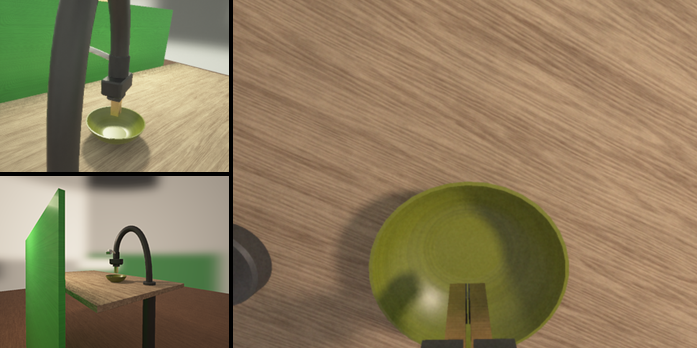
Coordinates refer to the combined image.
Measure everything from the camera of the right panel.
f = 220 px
Tell me the distance from the viewpoint to the bowl at x=468, y=253. [centimetres] Leave out the unit.

23.1

Which one's nearer, point x=481, y=256 or point x=513, y=42?

point x=513, y=42

Measured from the camera, is point x=422, y=314 farther than point x=622, y=324?

No

How far away does point x=507, y=288 sit from the point where this was shot? [centimetres] Leave out the unit.

22.9

